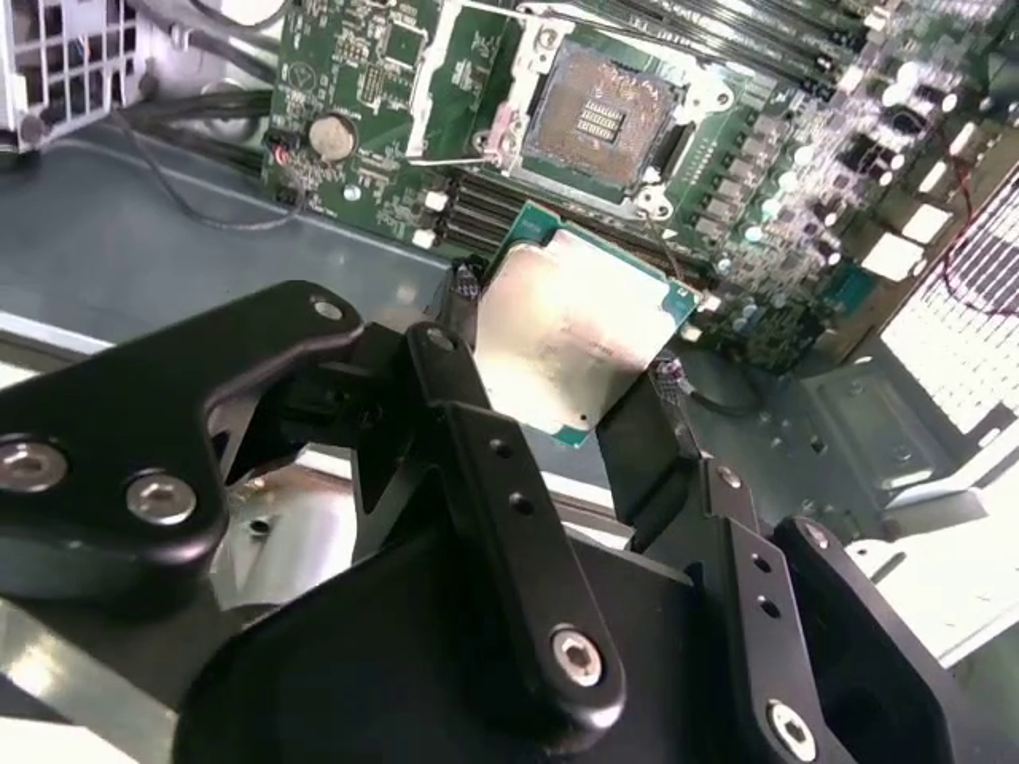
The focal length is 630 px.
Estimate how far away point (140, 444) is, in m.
0.07
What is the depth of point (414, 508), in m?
0.10
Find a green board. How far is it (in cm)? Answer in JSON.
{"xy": [359, 72], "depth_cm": 27.8}
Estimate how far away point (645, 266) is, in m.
0.14
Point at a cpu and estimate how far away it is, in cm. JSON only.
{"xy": [581, 311], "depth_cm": 14.7}
